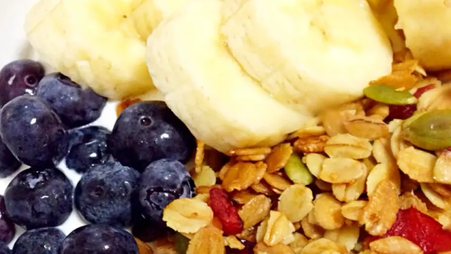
Estimate the distance between the camera and the toasted oat @ 187,215.
18.2 centimetres
Tell me the distance from the viewpoint to the blueberry @ 150,136.
18.9 centimetres
What distance separates the banana slice @ 304,33 from the camera?
18.3 centimetres
Please report the distance between the lens and the point at 355,54.
18.5 centimetres
What distance is the point at 433,117 from the camera at?
17.6 centimetres
Next, the distance between the banana slice @ 304,33 and the toasted oat @ 187,215.
4.1 centimetres
